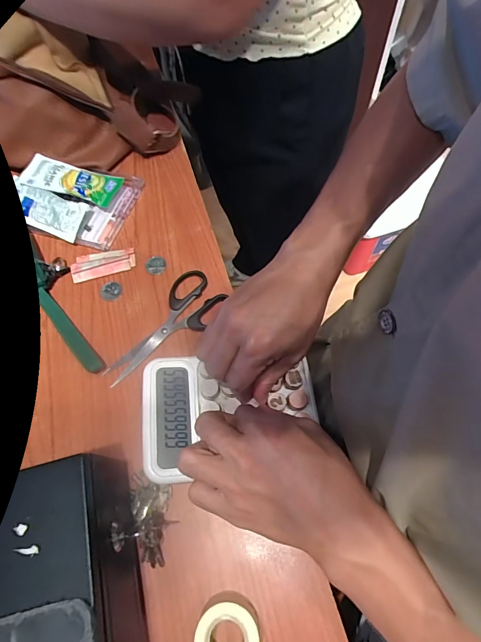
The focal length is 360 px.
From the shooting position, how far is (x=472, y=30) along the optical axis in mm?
234

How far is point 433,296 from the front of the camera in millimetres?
224

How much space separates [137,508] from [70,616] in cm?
10.7

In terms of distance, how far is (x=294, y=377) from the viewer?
12.81 inches

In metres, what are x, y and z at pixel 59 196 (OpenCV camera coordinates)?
(-0.216, -0.149, 0.434)

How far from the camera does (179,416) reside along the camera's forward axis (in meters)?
0.326

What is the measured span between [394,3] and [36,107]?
92.0cm

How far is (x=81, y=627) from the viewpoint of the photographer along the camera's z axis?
0.205 metres

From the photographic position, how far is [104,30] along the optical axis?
0.363 meters

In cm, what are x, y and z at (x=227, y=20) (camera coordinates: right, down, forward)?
(-1.3, -28.8, 34.8)

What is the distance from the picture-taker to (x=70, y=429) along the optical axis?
1.126 feet

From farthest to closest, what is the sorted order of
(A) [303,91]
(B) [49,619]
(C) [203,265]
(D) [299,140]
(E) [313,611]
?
(D) [299,140] → (A) [303,91] → (C) [203,265] → (E) [313,611] → (B) [49,619]

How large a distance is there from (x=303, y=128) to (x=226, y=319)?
0.428 meters

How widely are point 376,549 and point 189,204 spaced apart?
0.398m

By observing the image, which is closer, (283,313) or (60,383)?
(283,313)

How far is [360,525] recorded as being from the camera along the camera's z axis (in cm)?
21.9

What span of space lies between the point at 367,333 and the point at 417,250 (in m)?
0.070

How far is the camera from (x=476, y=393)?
0.589 feet

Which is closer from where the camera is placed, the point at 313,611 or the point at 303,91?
the point at 313,611

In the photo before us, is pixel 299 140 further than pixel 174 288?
Yes

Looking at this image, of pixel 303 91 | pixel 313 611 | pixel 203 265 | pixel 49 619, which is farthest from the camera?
pixel 303 91

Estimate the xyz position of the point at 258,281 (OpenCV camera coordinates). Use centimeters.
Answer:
(1.5, -3.2, 29.2)

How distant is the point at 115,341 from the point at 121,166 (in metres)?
0.255
